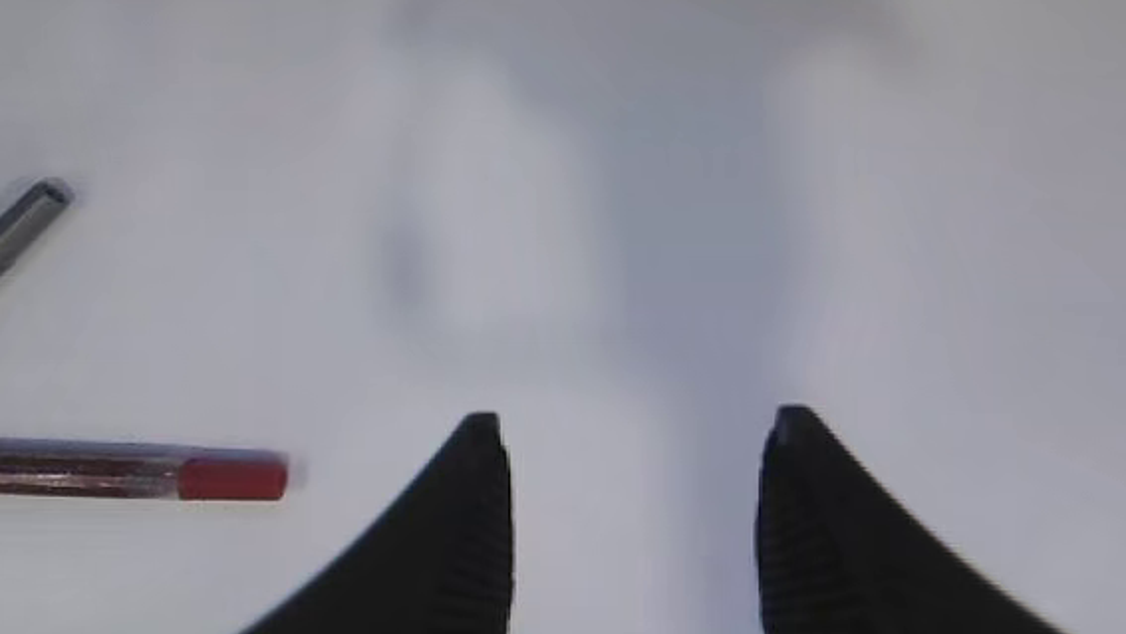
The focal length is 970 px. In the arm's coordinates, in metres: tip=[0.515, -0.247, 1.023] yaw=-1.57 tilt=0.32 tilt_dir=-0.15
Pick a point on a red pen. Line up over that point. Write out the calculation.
Red pen: at (140, 475)
Going straight down, the gripper lands at: (586, 236)
Error right in the picture ≈ -0.151 m
Error up in the picture ≈ -0.078 m
Picture right, in the arm's axes = (cos(yaw), sin(yaw)) = (cos(-1.57), sin(-1.57)) = (0.001, -1.000)
Picture up, in the arm's axes = (-sin(yaw), cos(yaw)) = (1.000, 0.001)
Move = error right × picture right + error up × picture up = -0.151 × (0.001, -1.000) + (-0.078) × (1.000, 0.001) = (-0.078, 0.151) m
New position = tip + move = (0.515, -0.247) + (-0.078, 0.151) = (0.437, -0.096) m
Distance to move = √((-0.078)² + 0.151²) = 0.170 m
Lined up before the move (within 0.02 m)? 0.170 ≥ 0.02, so no
